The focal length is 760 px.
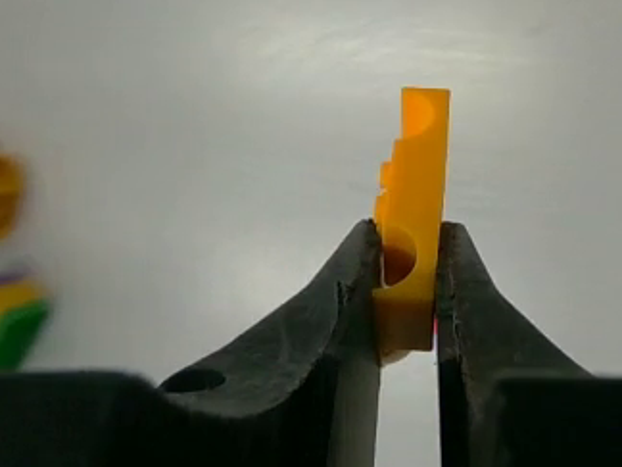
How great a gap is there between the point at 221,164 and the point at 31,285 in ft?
0.576

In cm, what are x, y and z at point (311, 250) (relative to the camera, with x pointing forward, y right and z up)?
(42.0, 0.1, -0.9)

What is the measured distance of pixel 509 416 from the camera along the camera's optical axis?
3.5 centimetres

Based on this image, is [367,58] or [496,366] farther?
[367,58]

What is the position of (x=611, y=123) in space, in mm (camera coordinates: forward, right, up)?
(326, 136, 49)

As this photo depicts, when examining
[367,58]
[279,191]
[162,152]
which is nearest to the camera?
[367,58]

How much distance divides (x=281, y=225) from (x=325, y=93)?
3.08 inches

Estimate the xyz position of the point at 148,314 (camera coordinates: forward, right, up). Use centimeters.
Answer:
(48.6, -9.6, -4.7)

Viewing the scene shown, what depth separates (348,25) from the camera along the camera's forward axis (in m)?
0.385

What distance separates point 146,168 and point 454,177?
7.65 inches

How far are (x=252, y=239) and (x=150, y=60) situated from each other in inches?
4.80

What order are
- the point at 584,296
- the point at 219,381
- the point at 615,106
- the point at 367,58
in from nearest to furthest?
the point at 219,381 < the point at 615,106 < the point at 584,296 < the point at 367,58

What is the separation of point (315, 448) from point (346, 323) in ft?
0.073

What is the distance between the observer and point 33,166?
516 mm

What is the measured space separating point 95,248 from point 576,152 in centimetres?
30.6

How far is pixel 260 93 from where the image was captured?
1.377 ft

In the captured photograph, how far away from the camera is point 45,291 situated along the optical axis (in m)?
0.529

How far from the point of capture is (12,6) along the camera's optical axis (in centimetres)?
50.4

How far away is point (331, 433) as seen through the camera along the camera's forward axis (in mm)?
85

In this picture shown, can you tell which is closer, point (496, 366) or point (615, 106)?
point (496, 366)

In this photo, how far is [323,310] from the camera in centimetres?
10.1

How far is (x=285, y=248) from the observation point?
428 mm

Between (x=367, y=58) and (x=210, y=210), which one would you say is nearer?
(x=367, y=58)
